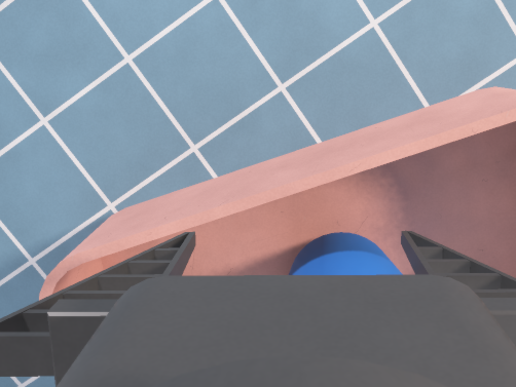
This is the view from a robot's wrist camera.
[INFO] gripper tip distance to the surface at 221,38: 0.105 metres
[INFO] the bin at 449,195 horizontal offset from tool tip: 0.066 metres to the right
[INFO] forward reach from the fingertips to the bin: 0.078 metres
